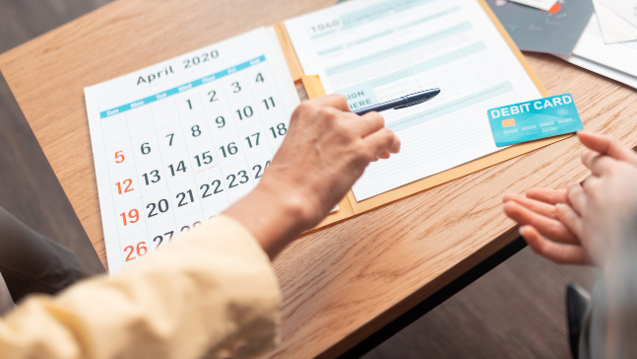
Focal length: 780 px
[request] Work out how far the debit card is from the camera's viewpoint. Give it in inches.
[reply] It's 28.9 inches away.
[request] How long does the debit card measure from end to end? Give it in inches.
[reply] Probably 3.3 inches.
